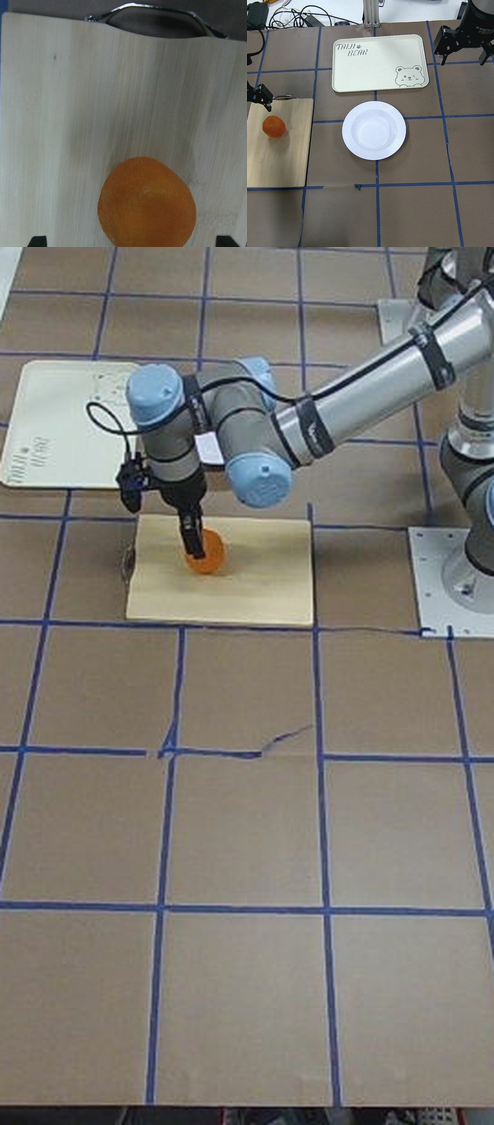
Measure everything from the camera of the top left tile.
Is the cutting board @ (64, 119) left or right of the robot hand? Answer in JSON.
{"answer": "left"}
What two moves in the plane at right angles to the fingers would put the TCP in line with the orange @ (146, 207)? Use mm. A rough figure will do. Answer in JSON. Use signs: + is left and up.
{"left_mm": -13, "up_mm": 12}
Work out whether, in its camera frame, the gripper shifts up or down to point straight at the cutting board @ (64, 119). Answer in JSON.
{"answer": "up"}
